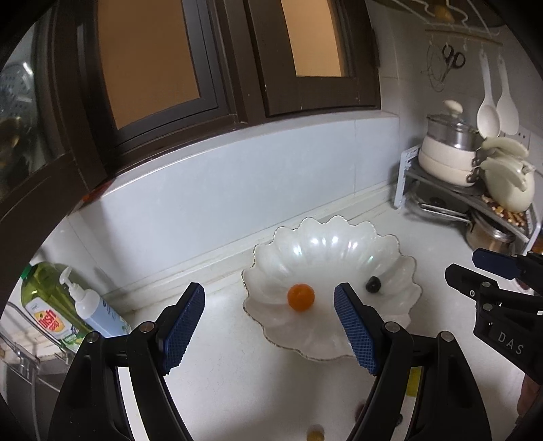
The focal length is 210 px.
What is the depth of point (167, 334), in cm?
6.8
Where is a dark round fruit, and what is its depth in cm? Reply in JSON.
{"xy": [374, 284], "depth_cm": 31.2}
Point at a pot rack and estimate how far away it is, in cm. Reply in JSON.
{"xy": [410, 169], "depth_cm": 41.4}
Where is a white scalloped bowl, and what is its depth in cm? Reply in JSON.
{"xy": [317, 254], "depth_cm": 40.4}
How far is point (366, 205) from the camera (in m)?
0.508
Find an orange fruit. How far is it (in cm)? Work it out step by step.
Location: (300, 296)
Edges: (287, 297), (314, 297)
Span in pixels = 314 - 287 = 27 px
Physical span ≈ 4.3 cm
Depth = focal length · physical span / span in pixels = 210 · 4.3 / 27 = 33.4 cm
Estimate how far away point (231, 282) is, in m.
0.409
